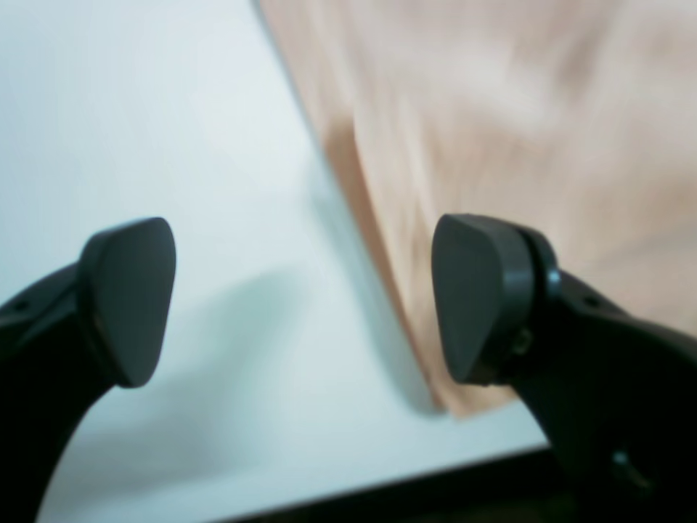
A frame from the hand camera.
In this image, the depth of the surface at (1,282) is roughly 211 millimetres.
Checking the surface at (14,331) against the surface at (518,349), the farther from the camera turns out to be the surface at (518,349).
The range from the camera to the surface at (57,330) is 63 millimetres.
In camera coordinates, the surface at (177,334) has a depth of 193 millimetres.
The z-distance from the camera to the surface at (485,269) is 79 millimetres.
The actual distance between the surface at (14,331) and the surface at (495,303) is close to 81 millimetres.
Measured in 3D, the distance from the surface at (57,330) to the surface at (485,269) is 78 millimetres.
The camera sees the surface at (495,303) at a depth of 74 millimetres.
